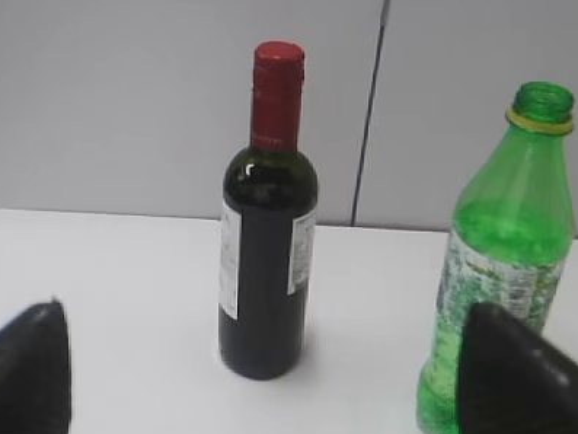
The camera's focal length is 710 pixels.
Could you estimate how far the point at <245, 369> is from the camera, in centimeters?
46.8 cm

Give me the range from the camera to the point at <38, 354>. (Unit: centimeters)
10.2 cm

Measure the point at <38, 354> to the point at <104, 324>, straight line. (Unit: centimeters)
41.1 cm

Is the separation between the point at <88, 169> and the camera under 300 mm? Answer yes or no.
no

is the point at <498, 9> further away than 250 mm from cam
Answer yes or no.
yes

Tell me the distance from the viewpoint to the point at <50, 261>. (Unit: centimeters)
54.9 cm

